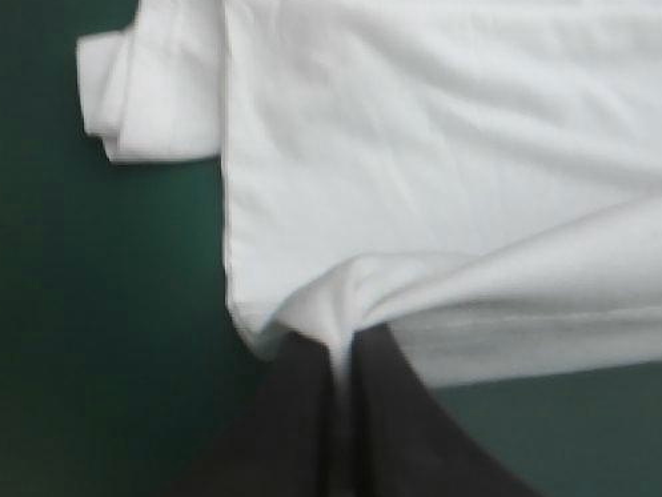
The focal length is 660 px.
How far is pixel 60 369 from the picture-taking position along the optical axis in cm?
30.0

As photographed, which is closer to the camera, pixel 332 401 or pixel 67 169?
pixel 332 401

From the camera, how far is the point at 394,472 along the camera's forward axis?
0.239 ft

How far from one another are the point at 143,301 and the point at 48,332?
4.2cm

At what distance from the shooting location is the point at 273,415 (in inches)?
3.38

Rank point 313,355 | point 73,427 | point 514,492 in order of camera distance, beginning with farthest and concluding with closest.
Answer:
point 73,427 > point 313,355 > point 514,492

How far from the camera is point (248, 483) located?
0.071 metres

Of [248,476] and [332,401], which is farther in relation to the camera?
[332,401]

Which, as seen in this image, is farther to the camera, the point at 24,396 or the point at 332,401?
the point at 24,396

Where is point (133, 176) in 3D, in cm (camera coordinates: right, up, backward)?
(-9.6, 3.5, -32.2)

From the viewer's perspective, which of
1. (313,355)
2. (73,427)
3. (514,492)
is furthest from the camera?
(73,427)

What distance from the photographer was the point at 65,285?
308 mm

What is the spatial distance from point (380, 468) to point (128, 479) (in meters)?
0.251

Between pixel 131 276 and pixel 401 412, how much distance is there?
0.248 m

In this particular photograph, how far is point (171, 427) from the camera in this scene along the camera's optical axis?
301 mm

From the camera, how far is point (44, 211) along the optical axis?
0.314 m

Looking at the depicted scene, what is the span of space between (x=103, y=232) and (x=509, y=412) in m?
0.208

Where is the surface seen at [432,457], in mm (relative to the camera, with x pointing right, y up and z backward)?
(11, -23, -76)

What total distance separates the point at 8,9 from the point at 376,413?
33.5cm

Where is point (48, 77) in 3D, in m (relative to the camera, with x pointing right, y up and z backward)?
(-0.142, 0.086, -0.329)

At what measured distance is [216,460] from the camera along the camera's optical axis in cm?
7.6

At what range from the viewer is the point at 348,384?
0.108 metres
